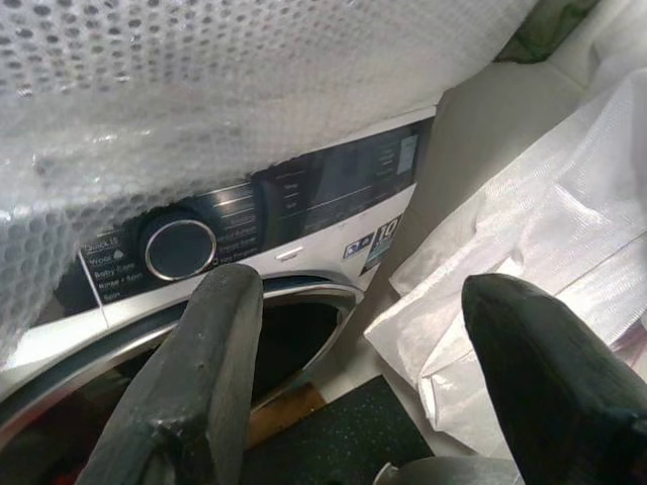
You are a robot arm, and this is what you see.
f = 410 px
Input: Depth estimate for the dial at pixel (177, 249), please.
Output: 28.1 centimetres
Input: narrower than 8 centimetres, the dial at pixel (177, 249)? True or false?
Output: True
